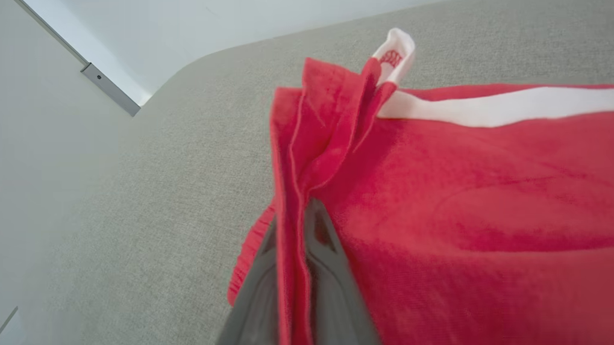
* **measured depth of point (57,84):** 906 millimetres
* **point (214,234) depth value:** 223 millimetres
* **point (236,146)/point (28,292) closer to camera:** point (236,146)
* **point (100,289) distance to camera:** 267 millimetres
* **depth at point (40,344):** 273 millimetres
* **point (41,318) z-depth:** 297 millimetres
